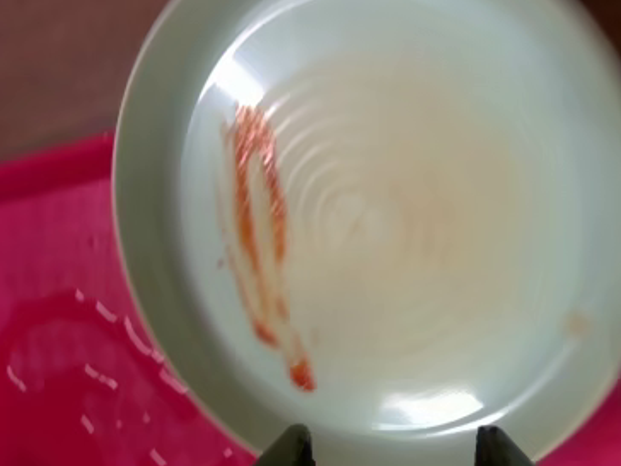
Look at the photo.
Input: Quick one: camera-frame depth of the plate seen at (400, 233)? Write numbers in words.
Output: Nineteen centimetres
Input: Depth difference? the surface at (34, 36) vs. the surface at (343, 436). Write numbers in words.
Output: Nine centimetres
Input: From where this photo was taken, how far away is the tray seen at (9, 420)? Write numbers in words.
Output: Thirty-two centimetres
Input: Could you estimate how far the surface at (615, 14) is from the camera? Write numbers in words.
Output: Sixteen centimetres
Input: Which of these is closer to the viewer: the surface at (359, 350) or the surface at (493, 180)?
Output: The surface at (493, 180)
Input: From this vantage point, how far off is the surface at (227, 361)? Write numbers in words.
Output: Twenty-three centimetres
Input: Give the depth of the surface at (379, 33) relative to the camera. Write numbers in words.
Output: Eighteen centimetres
